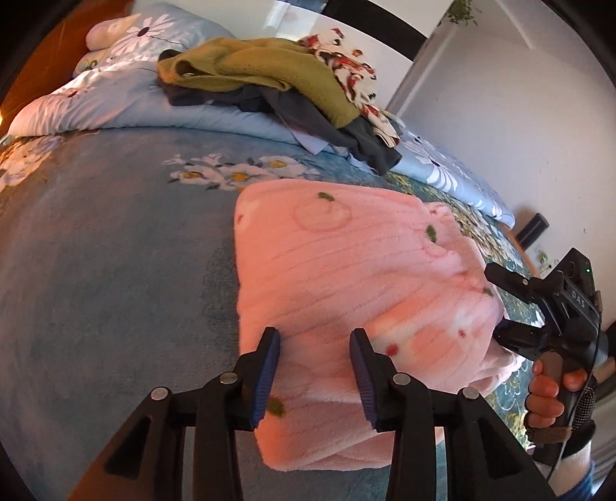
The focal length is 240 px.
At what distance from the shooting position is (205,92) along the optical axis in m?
0.272

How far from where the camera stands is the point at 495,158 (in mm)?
1505

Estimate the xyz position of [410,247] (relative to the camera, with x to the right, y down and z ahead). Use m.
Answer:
(0.079, -0.018, 0.175)

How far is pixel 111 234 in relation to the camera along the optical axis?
161mm

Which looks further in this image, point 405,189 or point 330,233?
point 405,189

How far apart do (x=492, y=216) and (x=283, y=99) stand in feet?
2.963

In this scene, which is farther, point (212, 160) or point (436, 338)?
point (212, 160)

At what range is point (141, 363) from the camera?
11.8 centimetres

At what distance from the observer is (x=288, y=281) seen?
138mm

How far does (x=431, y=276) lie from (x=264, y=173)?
25.4 cm

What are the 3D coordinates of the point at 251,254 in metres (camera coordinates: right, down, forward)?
(-0.040, -0.011, 0.156)

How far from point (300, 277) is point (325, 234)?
4.0cm

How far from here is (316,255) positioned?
150mm

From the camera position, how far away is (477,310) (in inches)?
6.08

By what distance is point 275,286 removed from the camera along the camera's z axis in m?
0.137

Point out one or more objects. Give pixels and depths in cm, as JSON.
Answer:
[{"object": "folded fluffy pink fleece garment", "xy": [347, 293], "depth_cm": 13.8}, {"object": "olive sweater", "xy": [270, 73], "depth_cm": 26.9}, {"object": "dark clothes", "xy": [293, 108], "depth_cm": 31.6}]

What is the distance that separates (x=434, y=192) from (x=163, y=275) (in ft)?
2.085

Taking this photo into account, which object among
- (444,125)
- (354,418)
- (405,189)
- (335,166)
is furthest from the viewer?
(444,125)
